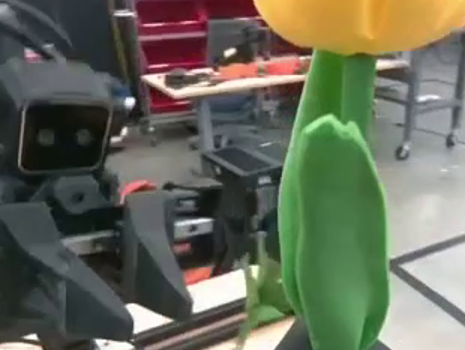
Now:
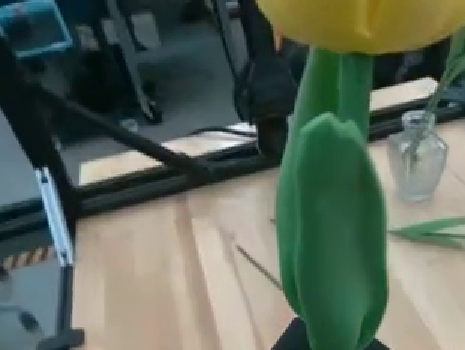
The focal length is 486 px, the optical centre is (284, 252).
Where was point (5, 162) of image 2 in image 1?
out of view
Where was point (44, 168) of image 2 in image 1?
out of view
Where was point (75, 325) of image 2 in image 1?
out of view
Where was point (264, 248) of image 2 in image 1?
out of view
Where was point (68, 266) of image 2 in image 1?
out of view
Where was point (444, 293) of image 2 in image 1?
out of view
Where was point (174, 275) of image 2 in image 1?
out of view
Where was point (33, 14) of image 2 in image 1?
out of view
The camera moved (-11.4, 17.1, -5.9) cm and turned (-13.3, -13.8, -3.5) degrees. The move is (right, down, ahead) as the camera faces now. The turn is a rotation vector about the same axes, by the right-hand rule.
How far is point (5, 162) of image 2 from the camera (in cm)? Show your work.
Same point in image 1: out of view, so can't triangulate
Depth by eye ≈ 273.9 cm
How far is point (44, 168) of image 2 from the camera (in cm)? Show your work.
Same point in image 1: out of view, so can't triangulate
Depth by eye ≈ 73.5 cm
